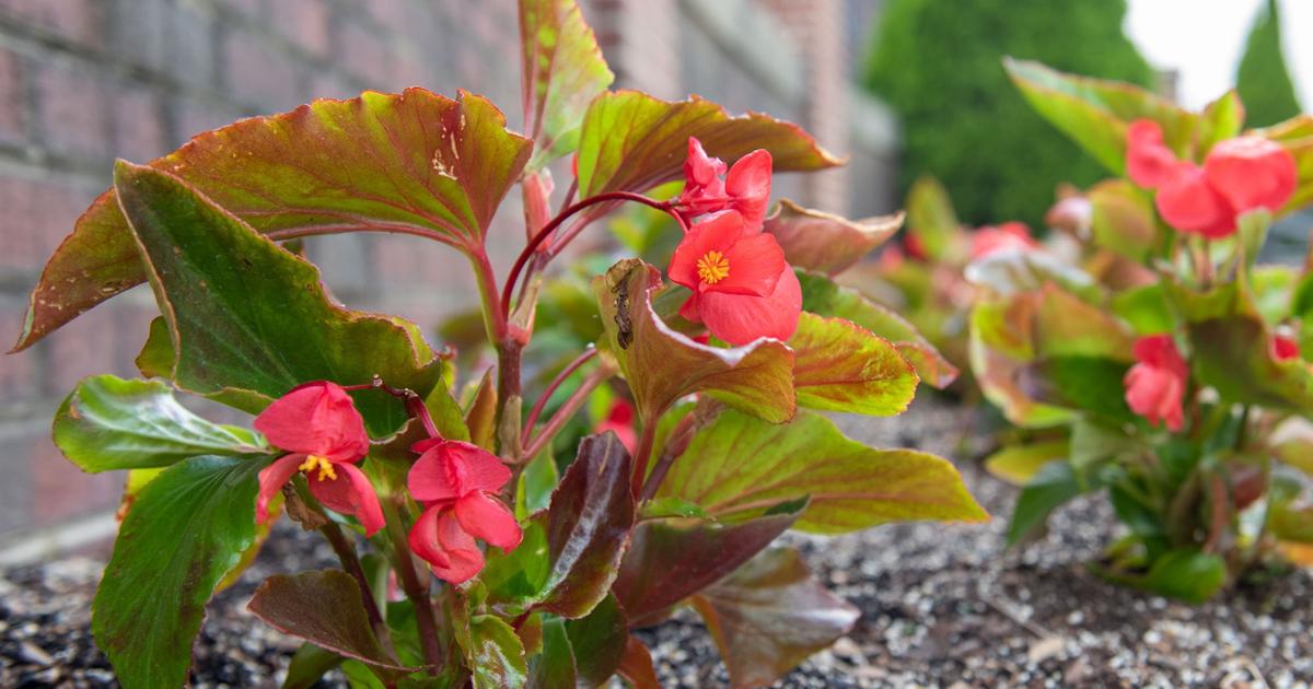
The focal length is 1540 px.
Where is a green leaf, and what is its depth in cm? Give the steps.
Position in the image: (310, 186)
Edges: (46, 265), (526, 139)
Apparent span = sqrt((526 - 46)**2 + (265 - 139)**2) = 496 px
Physical span ~ 12.2 cm
Depth = focal length * physical span / apparent span = 1540 * 12.2 / 496 = 37.9 cm
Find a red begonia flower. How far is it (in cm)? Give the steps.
Position in the image: (320, 452)
Edges: (288, 393), (367, 534)
Apparent span = sqrt((367 - 288)**2 + (534 - 393)**2) = 162 px
Physical span ~ 3.7 cm
Depth = focal length * physical span / apparent span = 1540 * 3.7 / 162 = 35.2 cm
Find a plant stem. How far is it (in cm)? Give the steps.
Position in the image: (562, 219)
Edges: (501, 288), (667, 201)
Apparent span = sqrt((667 - 501)**2 + (288 - 201)**2) = 187 px
Physical span ~ 4.9 cm
Depth = focal length * physical span / apparent span = 1540 * 4.9 / 187 = 40.4 cm
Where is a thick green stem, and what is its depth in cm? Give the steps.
Position in the image: (414, 583)
Edges: (388, 500), (436, 674)
Apparent span = sqrt((436 - 388)**2 + (674 - 500)**2) = 180 px
Physical span ~ 5.0 cm
Depth = focal length * physical span / apparent span = 1540 * 5.0 / 180 = 42.8 cm
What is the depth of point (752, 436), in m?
0.452
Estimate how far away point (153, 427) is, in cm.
40.4
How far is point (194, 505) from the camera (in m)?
0.388
